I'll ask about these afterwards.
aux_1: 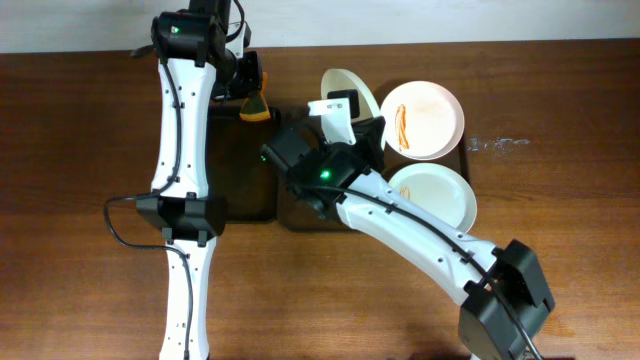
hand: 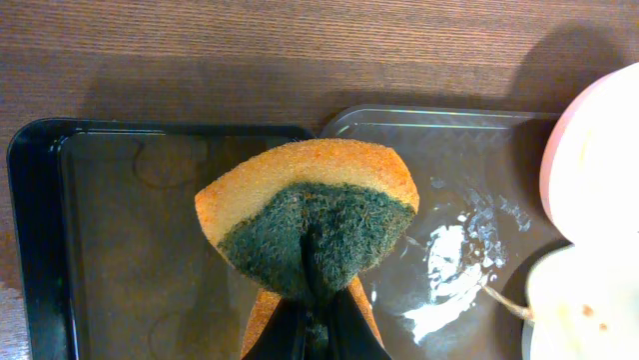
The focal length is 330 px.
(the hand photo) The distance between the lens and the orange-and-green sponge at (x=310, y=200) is 0.077 metres.
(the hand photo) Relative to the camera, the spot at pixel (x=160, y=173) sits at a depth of 0.239 metres.
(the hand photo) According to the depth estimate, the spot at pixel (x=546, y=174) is 0.307 metres from the camera.
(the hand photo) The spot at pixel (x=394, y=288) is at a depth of 0.305 metres.
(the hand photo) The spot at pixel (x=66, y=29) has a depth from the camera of 0.214 metres.
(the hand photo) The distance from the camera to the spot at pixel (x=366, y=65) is 0.272 metres.
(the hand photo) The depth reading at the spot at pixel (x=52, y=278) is 0.220 metres.
